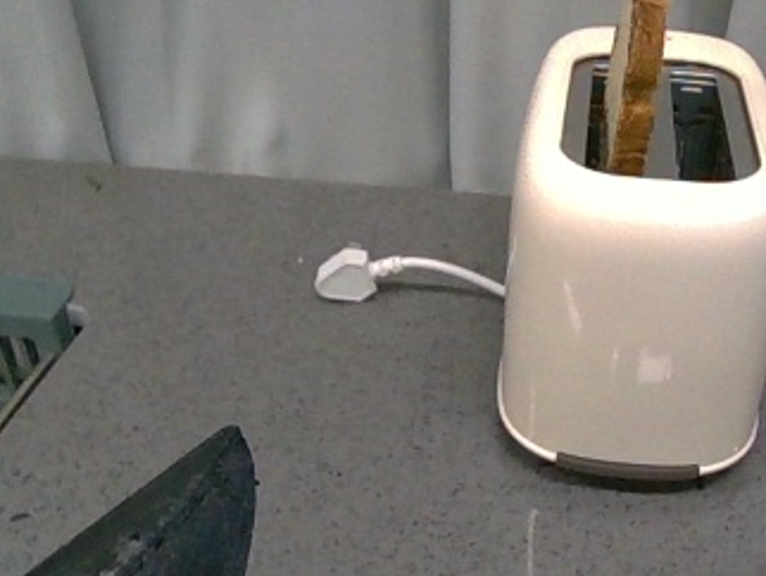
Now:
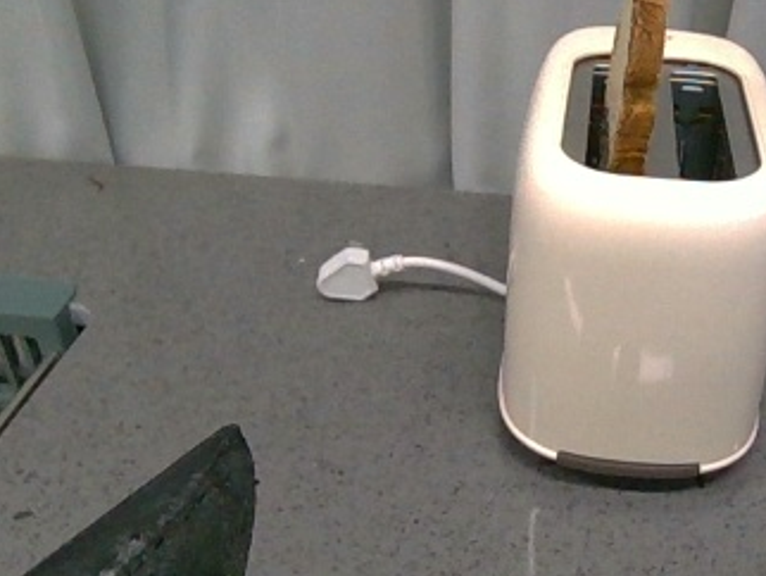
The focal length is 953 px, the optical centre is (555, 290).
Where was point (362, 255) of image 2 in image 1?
[361, 256]
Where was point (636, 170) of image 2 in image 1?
[635, 171]
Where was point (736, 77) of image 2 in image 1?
[735, 78]
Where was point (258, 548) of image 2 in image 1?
[256, 550]
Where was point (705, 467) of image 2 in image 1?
[704, 469]
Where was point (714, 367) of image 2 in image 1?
[714, 369]
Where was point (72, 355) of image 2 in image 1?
[70, 356]
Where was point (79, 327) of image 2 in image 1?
[77, 328]
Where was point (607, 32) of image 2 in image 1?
[607, 32]
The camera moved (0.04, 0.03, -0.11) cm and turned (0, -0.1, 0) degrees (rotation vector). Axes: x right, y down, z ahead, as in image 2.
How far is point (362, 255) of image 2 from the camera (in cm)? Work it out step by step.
In image 1: (361, 256)
Lens distortion: small
Without the rotation = (361, 256) rotated by (0, 0.1, 0) degrees = (363, 256)
Disparity in x = 363 − 362 = 1 px, too small to triangulate
Depth ≈ 60.8 cm
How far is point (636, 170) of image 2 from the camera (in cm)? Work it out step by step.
In image 1: (635, 171)
Lens distortion: small
Without the rotation = (635, 171) rotated by (0, 0.1, 0) degrees = (637, 171)
Disparity in x = 637 − 636 = 1 px, too small to triangulate
Depth ≈ 42.3 cm
